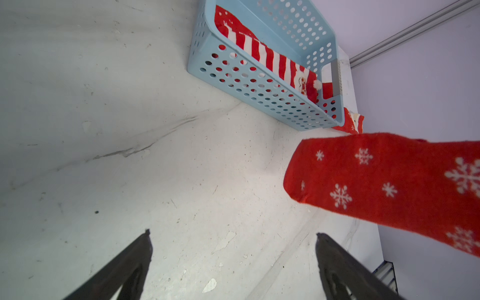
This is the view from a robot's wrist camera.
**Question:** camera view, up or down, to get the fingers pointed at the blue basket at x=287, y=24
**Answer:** up

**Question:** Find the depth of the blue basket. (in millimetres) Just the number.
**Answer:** 354

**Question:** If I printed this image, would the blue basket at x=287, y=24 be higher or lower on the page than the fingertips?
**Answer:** Higher

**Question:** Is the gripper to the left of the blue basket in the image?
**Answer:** Yes

